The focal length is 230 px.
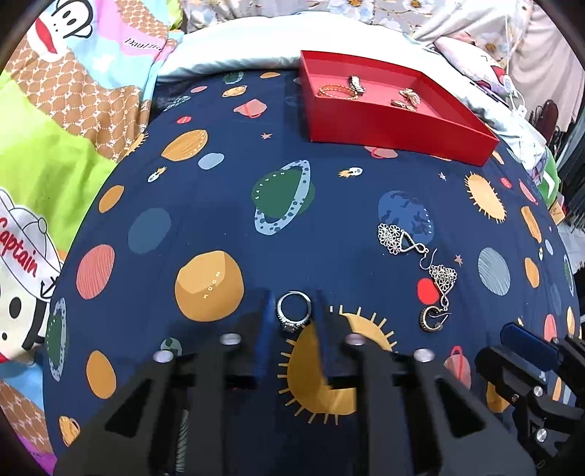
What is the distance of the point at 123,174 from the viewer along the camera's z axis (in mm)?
186

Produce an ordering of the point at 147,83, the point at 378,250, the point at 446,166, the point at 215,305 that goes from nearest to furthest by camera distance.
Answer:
the point at 215,305, the point at 378,250, the point at 446,166, the point at 147,83

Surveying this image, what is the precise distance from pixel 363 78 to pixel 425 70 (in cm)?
24.9

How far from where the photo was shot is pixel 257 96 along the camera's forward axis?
0.267 m

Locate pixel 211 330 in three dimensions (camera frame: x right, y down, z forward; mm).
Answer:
(-47, 53, 116)

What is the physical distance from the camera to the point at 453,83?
36.7cm

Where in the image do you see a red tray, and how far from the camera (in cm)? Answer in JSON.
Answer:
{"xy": [384, 121], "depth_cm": 17.9}

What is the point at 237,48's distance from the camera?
0.322 m

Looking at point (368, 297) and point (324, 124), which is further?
point (324, 124)

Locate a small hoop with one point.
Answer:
(433, 318)

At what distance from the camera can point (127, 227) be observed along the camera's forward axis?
5.92 inches

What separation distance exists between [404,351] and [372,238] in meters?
0.081

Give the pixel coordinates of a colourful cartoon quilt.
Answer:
(55, 146)

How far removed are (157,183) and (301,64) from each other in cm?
26.6

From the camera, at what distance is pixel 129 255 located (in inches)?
5.41

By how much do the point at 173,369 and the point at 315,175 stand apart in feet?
0.549

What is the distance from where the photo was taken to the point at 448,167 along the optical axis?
20.0 cm

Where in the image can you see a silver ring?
(293, 311)

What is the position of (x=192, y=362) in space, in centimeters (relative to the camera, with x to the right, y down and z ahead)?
(-3.7, 4.6, 6.8)

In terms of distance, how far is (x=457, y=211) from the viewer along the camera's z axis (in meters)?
0.170

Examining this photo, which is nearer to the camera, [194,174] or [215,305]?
[215,305]

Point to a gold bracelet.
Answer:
(338, 90)
